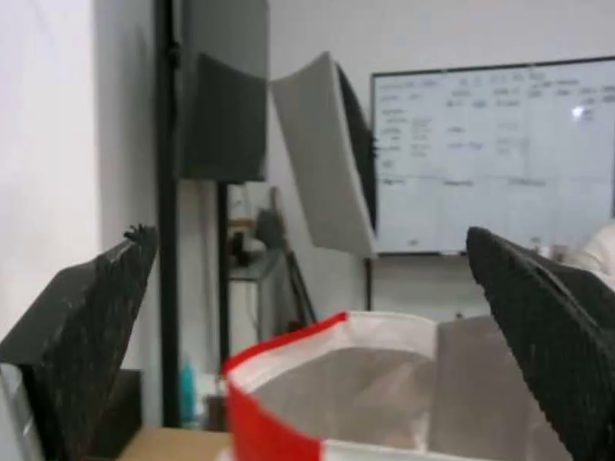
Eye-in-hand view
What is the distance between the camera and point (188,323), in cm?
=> 118.2 cm
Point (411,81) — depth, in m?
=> 2.660 m
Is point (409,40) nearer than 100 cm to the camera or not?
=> no
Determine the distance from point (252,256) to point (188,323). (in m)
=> 1.084 m
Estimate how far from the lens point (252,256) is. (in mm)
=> 2259 mm
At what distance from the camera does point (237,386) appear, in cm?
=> 29.4 cm
